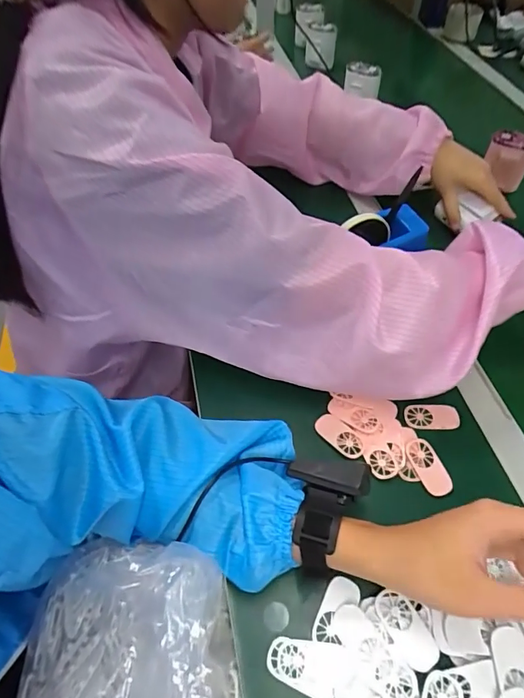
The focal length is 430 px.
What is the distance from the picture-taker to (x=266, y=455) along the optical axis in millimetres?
407

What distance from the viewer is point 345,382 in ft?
1.448

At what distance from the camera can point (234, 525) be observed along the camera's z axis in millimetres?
355

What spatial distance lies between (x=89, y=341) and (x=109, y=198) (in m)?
0.191

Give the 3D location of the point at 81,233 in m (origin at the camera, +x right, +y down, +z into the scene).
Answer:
(-0.173, -0.111, 0.409)

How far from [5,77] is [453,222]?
0.592 metres

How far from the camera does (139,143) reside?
33.0cm

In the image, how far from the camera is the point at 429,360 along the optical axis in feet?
1.334

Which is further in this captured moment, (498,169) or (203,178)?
(498,169)

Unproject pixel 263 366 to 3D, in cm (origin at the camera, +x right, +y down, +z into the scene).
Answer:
(0.2, 2.0, 46.4)

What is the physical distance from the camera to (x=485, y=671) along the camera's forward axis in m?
0.330

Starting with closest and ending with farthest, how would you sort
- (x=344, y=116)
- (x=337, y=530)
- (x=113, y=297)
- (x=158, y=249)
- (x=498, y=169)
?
(x=337, y=530) < (x=158, y=249) < (x=113, y=297) < (x=344, y=116) < (x=498, y=169)

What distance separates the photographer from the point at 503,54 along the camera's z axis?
3.295 ft

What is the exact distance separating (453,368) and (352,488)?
16.2cm

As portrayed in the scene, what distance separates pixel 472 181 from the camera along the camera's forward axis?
60.0 centimetres

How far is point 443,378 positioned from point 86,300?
382 millimetres

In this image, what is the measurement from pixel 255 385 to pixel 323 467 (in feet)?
0.474

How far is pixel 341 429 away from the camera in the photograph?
1.509 ft

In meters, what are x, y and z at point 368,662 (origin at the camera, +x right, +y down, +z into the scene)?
(0.085, 0.250, 0.340)

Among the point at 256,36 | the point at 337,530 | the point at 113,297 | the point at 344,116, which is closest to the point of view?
the point at 337,530

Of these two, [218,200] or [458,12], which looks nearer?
[218,200]

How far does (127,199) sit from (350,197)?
0.465m
